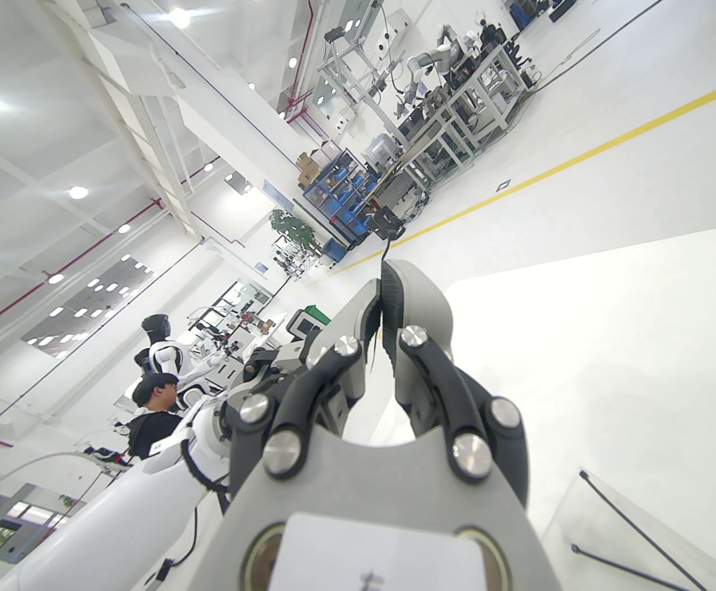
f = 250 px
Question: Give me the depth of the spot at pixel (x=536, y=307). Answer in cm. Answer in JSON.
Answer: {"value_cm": 37.9}

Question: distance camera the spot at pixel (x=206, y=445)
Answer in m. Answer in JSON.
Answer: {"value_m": 0.270}

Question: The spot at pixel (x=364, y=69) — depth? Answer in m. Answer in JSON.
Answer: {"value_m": 3.925}

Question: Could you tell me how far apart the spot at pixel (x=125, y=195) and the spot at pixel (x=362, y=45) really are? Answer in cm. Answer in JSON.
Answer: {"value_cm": 545.1}

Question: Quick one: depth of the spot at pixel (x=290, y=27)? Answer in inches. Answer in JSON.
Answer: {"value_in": 198.4}

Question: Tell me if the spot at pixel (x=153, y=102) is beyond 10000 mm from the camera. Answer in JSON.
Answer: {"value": false}

